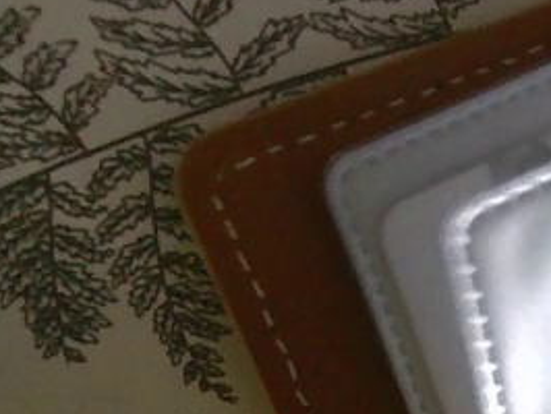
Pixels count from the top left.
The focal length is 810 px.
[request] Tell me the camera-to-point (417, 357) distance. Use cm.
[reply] It's 8.0 centimeters away.
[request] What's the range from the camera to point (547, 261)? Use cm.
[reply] Approximately 8.0 centimeters.
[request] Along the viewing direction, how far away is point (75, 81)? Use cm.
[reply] That's 7.5 centimeters.
